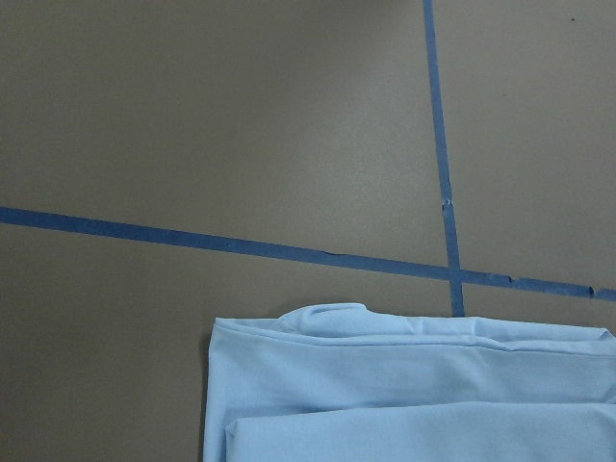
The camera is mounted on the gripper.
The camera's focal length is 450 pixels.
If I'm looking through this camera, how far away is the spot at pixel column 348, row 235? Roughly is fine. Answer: 13 in.
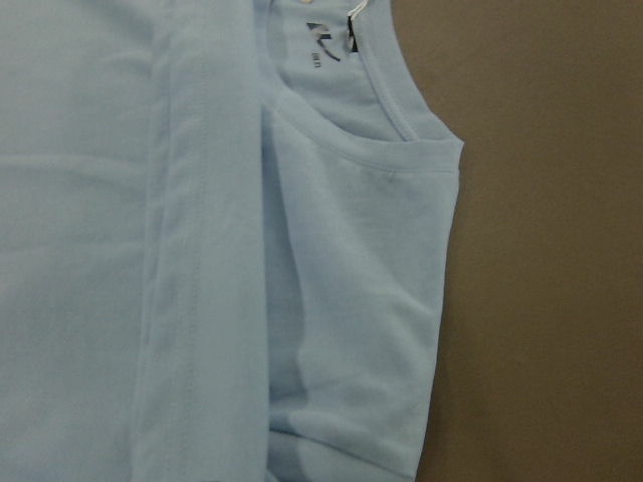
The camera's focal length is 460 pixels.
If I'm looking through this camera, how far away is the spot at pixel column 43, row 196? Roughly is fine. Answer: 9 in.
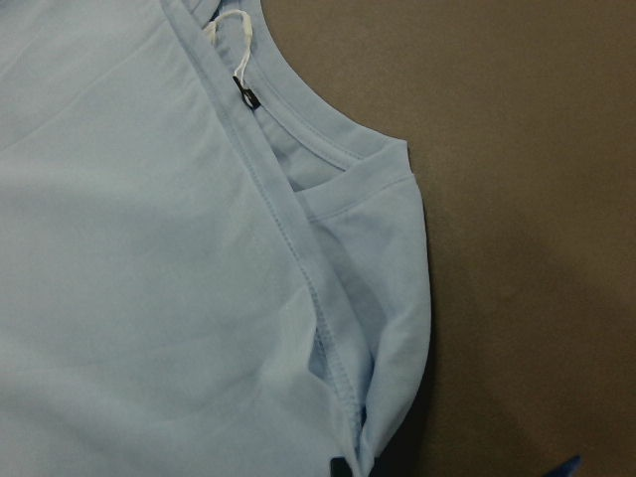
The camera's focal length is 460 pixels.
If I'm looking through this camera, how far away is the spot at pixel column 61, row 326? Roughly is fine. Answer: 9 in.
